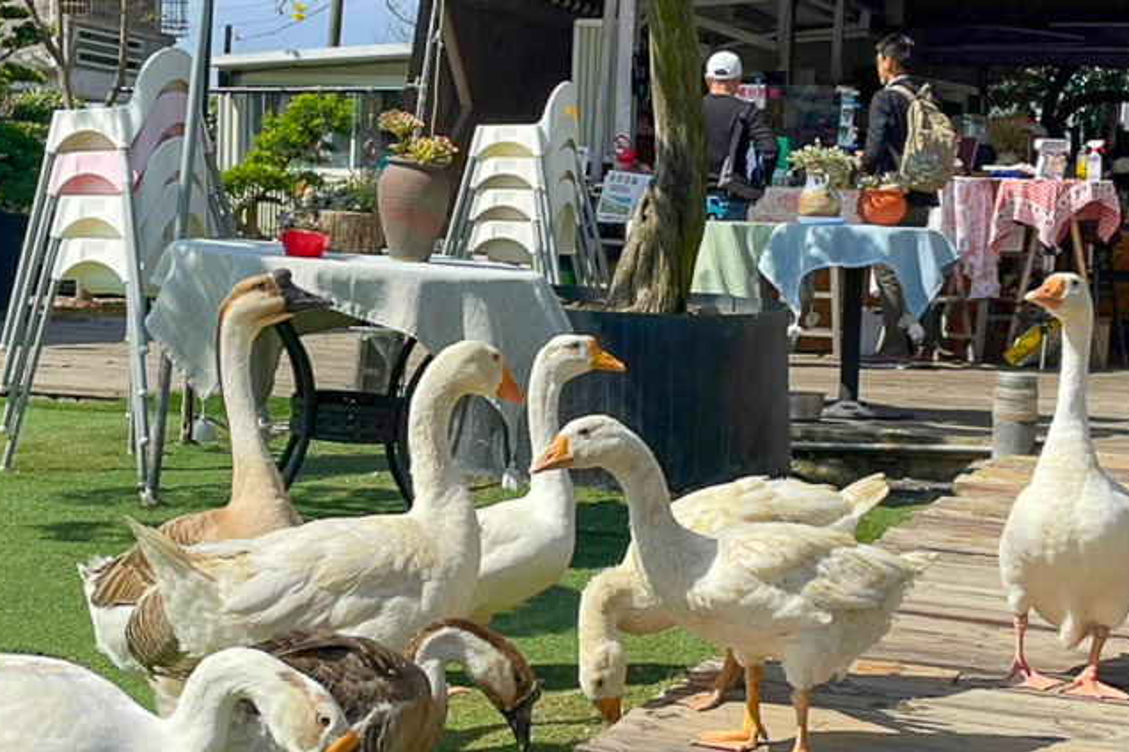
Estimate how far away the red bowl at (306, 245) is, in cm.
645.7
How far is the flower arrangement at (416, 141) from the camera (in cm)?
701.6
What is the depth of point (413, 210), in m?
6.871
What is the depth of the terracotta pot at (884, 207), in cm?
964.1
